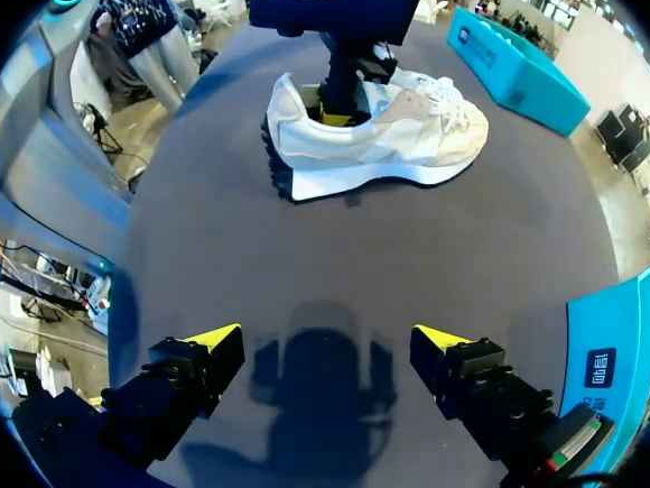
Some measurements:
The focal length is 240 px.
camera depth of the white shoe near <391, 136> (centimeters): 18.2
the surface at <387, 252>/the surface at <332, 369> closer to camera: surface at <332, 369>
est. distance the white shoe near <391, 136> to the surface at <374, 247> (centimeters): 10.9
